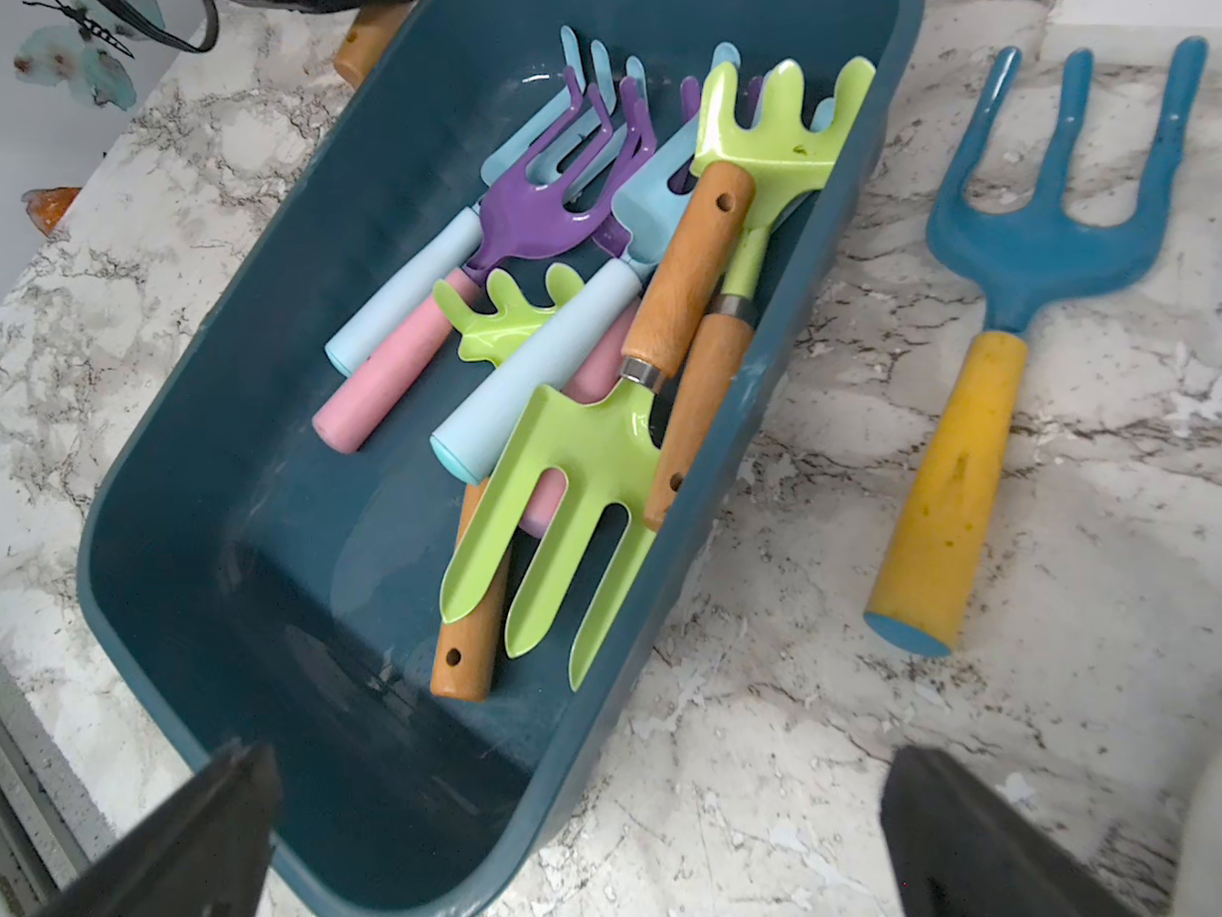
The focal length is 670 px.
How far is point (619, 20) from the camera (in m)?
0.325
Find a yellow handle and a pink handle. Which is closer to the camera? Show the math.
Yellow handle: pixel (924, 586), depth ≈ 19.6 cm
Pink handle: pixel (367, 396), depth ≈ 30.8 cm
Compare the depths: 19.6 < 30.8
Closer to the camera: yellow handle
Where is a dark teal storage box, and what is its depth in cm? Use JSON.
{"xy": [261, 553], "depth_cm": 33.1}
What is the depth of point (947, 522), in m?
0.201
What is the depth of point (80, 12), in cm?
60.4
